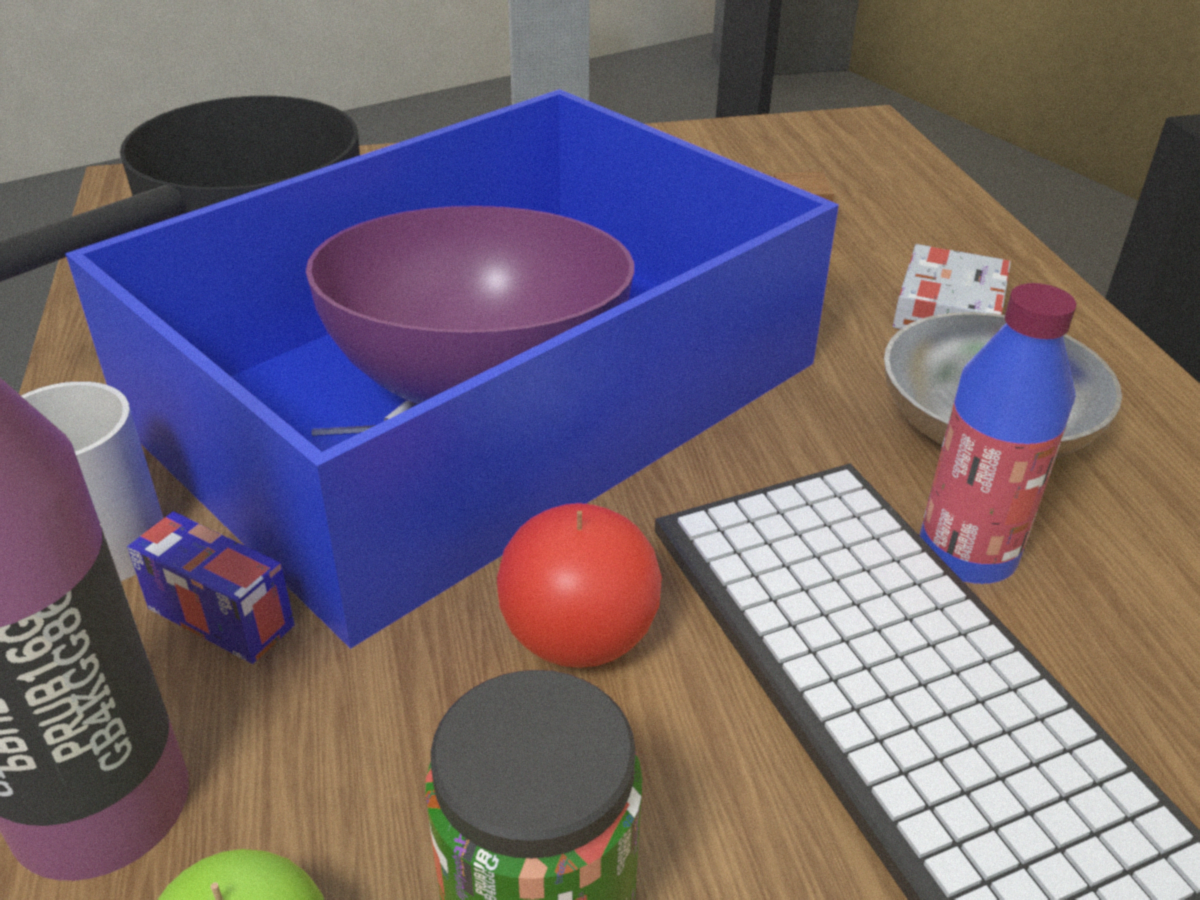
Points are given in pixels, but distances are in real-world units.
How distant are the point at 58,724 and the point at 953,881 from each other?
353 mm

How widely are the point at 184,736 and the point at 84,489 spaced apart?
17.6 cm

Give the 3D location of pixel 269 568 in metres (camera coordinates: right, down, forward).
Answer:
(-0.161, 0.058, 0.550)

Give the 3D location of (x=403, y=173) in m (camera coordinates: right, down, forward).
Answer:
(-0.135, -0.190, 0.775)

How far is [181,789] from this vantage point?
49.5cm

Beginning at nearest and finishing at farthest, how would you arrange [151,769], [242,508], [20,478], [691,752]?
[20,478], [151,769], [691,752], [242,508]

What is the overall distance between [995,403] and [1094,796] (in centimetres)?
18.4

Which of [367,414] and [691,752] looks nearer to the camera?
[691,752]

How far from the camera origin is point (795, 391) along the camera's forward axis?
75.3 cm

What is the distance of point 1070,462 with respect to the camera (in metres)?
0.698

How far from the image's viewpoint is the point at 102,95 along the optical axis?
3.084 m

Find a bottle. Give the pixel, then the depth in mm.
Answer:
[1003, 438], 554 mm

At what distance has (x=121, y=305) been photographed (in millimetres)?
606

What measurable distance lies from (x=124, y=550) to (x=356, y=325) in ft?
0.564

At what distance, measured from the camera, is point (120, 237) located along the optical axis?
657mm

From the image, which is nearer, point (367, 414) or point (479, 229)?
point (367, 414)

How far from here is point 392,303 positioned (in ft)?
2.490

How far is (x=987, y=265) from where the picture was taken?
837 millimetres

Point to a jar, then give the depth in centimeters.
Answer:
(534, 792), 38.8 centimeters
